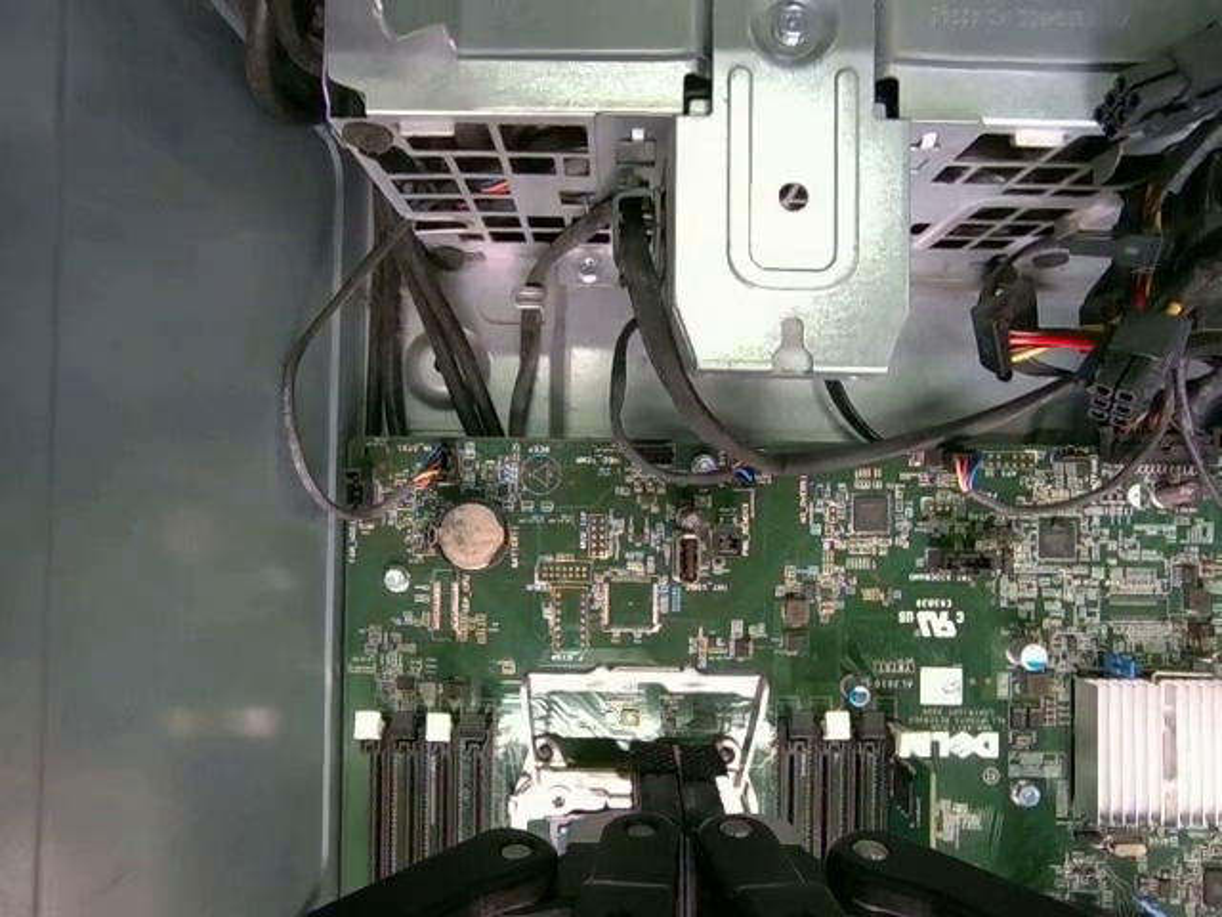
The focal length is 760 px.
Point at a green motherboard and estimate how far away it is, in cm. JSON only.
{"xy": [863, 593], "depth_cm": 23.3}
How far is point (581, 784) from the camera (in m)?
0.22
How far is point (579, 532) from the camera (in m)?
0.23
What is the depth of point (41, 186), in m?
0.11
